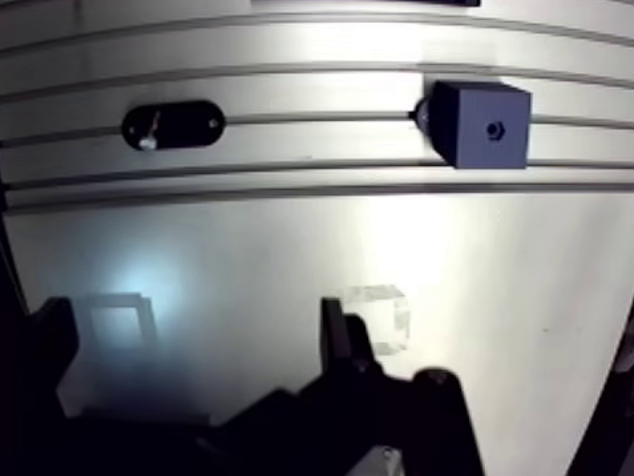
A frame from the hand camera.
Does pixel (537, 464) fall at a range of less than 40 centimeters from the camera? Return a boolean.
false
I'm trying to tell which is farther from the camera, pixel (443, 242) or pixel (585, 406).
pixel (585, 406)
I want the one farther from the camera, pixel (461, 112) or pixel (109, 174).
pixel (109, 174)
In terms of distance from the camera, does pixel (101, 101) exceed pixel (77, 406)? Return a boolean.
false
